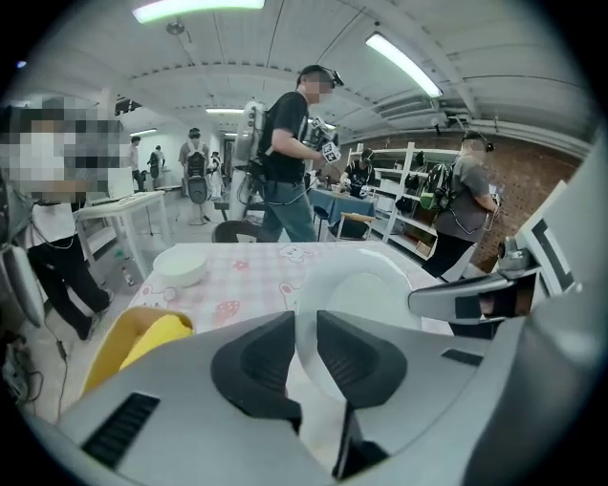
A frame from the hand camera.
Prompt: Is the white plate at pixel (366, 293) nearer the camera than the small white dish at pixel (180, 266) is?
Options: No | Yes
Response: Yes

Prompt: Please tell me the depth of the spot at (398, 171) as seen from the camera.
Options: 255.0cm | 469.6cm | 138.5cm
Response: 255.0cm

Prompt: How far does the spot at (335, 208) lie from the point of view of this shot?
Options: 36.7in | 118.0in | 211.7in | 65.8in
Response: 65.8in

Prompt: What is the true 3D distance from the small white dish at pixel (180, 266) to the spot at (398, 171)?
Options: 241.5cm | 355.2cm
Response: 355.2cm

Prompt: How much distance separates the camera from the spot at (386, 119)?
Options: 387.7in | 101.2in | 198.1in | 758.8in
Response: 101.2in

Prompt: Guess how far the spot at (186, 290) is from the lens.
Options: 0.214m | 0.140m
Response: 0.214m

